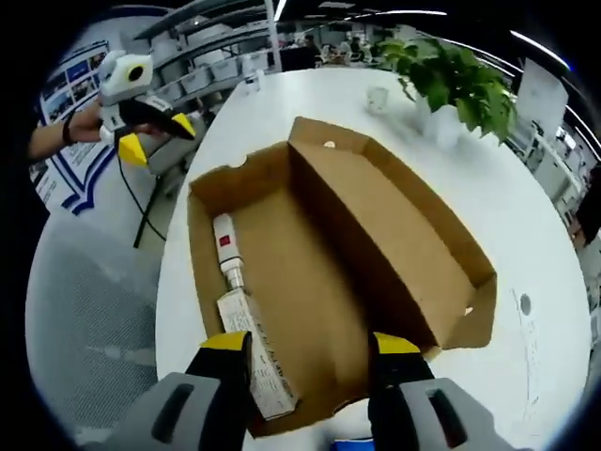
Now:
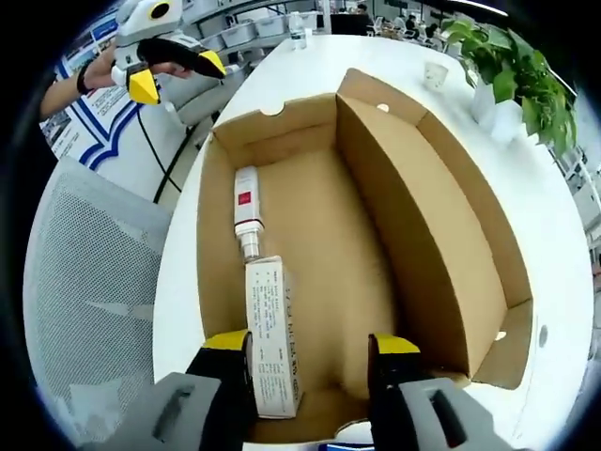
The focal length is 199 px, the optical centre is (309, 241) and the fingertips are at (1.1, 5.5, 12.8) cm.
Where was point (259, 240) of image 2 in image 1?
[242, 273]
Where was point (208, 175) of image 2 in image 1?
[192, 225]
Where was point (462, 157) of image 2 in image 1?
[406, 173]
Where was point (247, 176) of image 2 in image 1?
[224, 222]
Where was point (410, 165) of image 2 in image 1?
[357, 194]
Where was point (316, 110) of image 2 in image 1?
[273, 158]
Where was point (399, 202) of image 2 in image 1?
[349, 226]
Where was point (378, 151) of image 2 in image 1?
[326, 188]
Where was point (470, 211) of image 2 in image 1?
[420, 219]
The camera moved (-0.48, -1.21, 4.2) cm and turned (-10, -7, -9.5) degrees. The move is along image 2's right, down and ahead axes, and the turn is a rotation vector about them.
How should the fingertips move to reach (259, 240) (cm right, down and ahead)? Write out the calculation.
In image 1: (242, 273)
Lens distortion: too large to triangulate
Depth by eye ≈ 19.8 cm
Right of the camera = (x - centre x) · depth / focal length = (259 - 309) · 19.8 / 199 = -5.0 cm
Down from the camera = (y - centre y) · depth / focal length = (240 - 241) · 19.8 / 199 = -0.1 cm
Offset = (right, down, depth) - fingertips = (-5.0, -0.1, 19.8) - (1.1, 5.5, 12.8) = (-6.1, -5.6, 7.0) cm
Between the fingers? no
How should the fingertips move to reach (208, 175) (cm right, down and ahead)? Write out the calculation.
In image 1: (192, 225)
Lens distortion: too large to triangulate
Depth by eye ≈ 16.3 cm
Right of the camera ≈ -9.6 cm
Down from the camera ≈ -6.3 cm
Offset = (right, down, depth) - fingertips = (-9.6, -6.3, 16.3) - (1.1, 5.5, 12.8) = (-10.7, -11.8, 3.5) cm
Between the fingers? no
